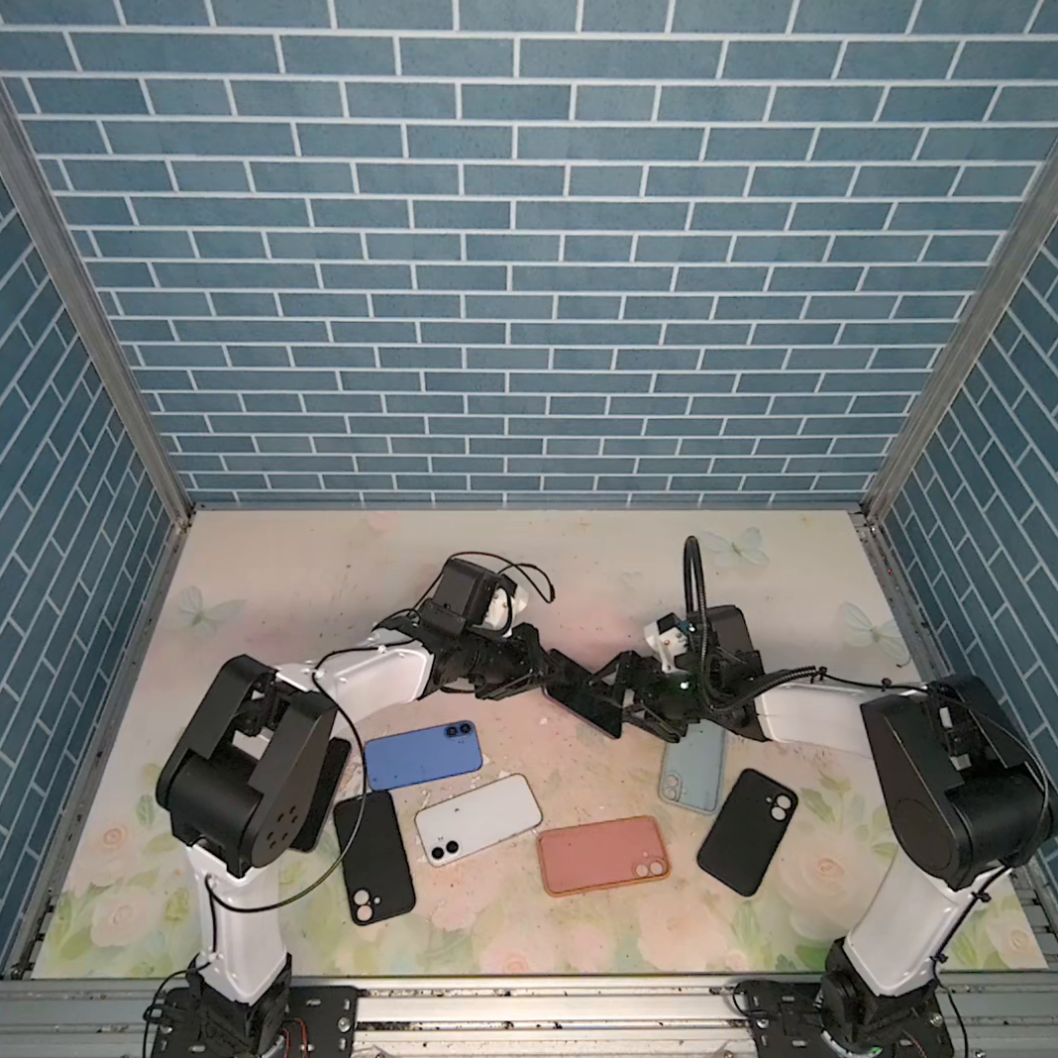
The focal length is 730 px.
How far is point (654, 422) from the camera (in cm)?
114.0
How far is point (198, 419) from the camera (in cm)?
113.7
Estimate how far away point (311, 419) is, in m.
1.140
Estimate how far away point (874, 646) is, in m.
1.075
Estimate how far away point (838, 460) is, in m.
1.202
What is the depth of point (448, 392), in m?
1.096
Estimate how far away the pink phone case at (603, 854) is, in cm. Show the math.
Opposite edges: (539, 862), (667, 846)
True span ≈ 15.5 cm
Span in the image = √((667 - 539)² + (862 - 846)²) = 129 px
Distance from the camera = focal length × true span / span in the image = 730 × 15.5 / 129 = 87.7 cm
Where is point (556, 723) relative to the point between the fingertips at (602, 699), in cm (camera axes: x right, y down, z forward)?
-6.0, 3.5, 2.0
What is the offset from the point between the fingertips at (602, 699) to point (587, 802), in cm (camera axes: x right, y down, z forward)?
-2.6, 11.9, -5.3
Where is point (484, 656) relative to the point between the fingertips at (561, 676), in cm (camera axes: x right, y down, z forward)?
-9.4, -3.7, -10.4
